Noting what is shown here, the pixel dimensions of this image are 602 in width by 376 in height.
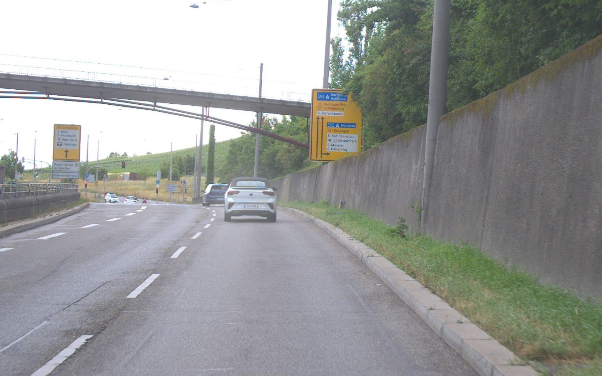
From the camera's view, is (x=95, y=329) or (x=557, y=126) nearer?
(x=95, y=329)

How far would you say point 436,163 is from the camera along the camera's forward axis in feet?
71.1

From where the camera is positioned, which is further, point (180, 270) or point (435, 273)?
point (180, 270)

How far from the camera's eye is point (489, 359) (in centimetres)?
821

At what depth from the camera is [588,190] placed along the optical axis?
11.2m

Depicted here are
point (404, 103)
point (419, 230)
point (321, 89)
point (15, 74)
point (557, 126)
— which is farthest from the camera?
point (15, 74)

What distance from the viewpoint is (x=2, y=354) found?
8958mm

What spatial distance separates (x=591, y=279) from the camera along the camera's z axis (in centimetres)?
1066

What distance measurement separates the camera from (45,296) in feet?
43.0

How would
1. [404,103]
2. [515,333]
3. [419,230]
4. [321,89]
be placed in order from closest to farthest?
[515,333], [419,230], [404,103], [321,89]

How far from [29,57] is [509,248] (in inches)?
2239

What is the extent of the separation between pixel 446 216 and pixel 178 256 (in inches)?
198

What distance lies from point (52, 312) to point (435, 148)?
12.7 metres

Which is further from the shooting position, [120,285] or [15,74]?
[15,74]

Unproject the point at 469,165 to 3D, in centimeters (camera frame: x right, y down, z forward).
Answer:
(294, -32, 1853)

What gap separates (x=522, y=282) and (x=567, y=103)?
2.19 meters

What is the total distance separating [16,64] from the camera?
71201 mm

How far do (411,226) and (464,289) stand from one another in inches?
410

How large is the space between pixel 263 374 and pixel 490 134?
31.3 ft

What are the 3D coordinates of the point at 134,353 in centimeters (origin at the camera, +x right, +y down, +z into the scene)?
(-140, 143, 913)

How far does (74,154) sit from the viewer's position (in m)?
60.1

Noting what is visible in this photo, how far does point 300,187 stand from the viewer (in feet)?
224

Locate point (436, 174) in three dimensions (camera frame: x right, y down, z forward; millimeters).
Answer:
(2775, -204, 21634)
